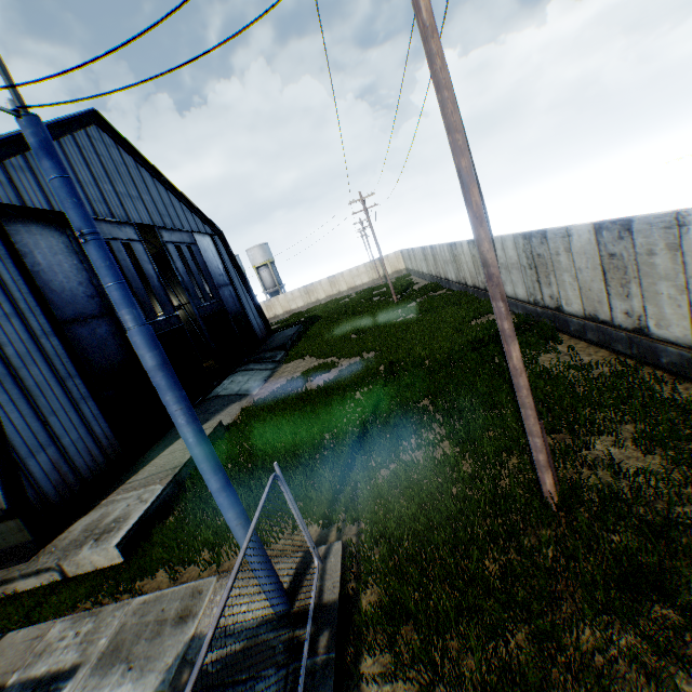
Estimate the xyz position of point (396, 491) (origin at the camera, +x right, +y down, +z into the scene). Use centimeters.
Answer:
(114, 329, 782)

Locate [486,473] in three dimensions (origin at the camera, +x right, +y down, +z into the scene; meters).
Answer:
(2.80, 2.54, 6.92)

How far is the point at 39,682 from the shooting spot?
20.2 ft

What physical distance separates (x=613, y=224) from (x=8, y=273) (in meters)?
18.4

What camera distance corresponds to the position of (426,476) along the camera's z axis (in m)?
7.77

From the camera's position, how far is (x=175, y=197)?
84.8 ft

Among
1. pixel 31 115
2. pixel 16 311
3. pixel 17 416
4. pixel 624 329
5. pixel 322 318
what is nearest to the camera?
pixel 31 115

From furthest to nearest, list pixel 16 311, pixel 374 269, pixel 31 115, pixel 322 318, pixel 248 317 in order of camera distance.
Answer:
1. pixel 374 269
2. pixel 322 318
3. pixel 248 317
4. pixel 16 311
5. pixel 31 115

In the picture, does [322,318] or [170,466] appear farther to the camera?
[322,318]

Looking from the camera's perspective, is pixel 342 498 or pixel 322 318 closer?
pixel 342 498

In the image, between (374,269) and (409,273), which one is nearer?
(409,273)

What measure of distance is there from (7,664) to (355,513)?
746 centimetres

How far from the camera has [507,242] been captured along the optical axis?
14.5 meters

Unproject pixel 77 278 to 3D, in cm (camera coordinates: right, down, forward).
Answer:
(-1182, -297, 1523)

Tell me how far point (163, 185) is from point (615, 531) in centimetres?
2938

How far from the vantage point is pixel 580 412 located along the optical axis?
25.7 ft

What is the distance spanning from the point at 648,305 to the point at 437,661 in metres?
8.63

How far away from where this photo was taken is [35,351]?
38.8 feet

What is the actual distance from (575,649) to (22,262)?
1757cm

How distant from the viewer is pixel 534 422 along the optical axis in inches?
215

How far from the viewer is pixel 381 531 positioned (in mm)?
6625

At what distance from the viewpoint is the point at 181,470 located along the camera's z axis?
38.4ft

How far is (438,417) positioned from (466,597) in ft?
18.3
